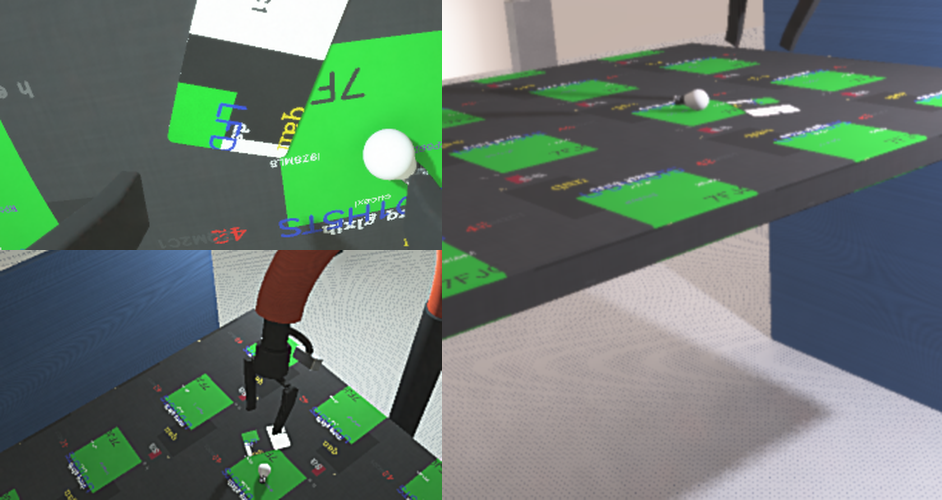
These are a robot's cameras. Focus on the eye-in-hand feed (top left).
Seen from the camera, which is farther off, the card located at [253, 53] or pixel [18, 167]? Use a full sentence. Of the pair the card located at [253, 53] and pixel [18, 167], the one farther out is pixel [18, 167].
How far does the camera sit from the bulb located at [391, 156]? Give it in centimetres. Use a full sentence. From the lens, the bulb located at [391, 156] is about 18.3 centimetres away.
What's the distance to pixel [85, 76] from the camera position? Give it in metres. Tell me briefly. Pixel [85, 76] lies at roughly 0.178 metres from the camera.
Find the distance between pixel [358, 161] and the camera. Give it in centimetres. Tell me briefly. Measured from the camera, pixel [358, 161] is 21.2 centimetres away.
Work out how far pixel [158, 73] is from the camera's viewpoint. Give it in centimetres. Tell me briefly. Pixel [158, 73] lies at roughly 17.8 centimetres from the camera.
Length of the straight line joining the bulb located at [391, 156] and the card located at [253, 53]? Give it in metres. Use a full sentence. Measured in 3D, the distance from the bulb located at [391, 156] to the card located at [253, 53] is 0.073 metres.
